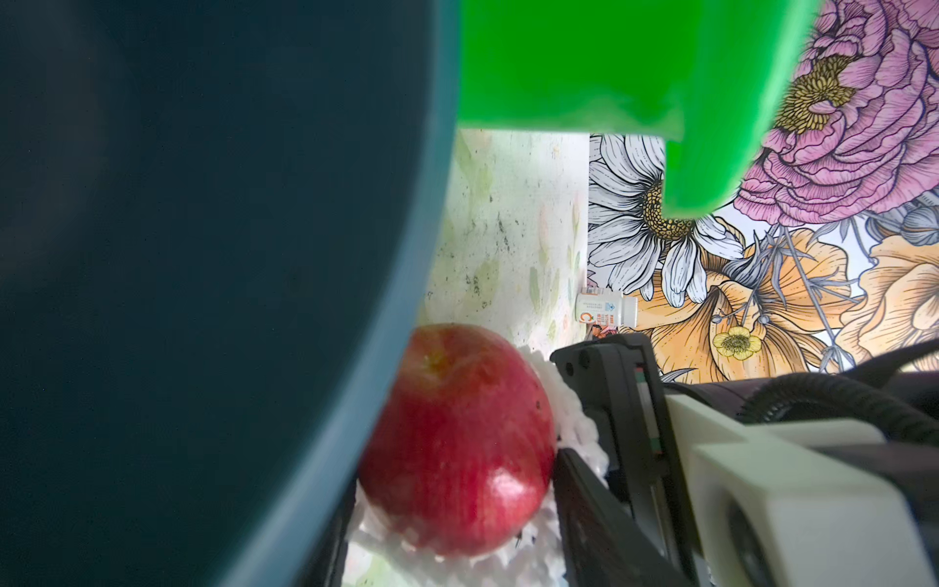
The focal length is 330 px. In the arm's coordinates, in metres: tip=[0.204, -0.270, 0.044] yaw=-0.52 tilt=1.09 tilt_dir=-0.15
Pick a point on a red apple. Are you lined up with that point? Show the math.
Red apple: pixel (458, 441)
Spot straight below the gripper: (459, 469)
Gap right in the picture ≈ -0.009 m
Gap up in the picture ≈ 0.013 m
Picture right, in the arm's axes = (cos(yaw), sin(yaw)) = (cos(-0.52), sin(-0.52)) = (0.868, -0.497)
Picture up, in the arm's axes = (-sin(yaw), cos(yaw)) = (0.497, 0.868)
Move = gap right * picture right + gap up * picture up = -0.009 * (0.868, -0.497) + 0.013 * (0.497, 0.868) = (-0.001, 0.016) m
Goal = tip + move = (0.204, -0.270) + (-0.001, 0.016) = (0.203, -0.254) m
Distance to move = sqrt((-0.001)^2 + 0.016^2) = 0.016 m
Lined up (within 0.02 m)? 0.016 < 0.02, so yes
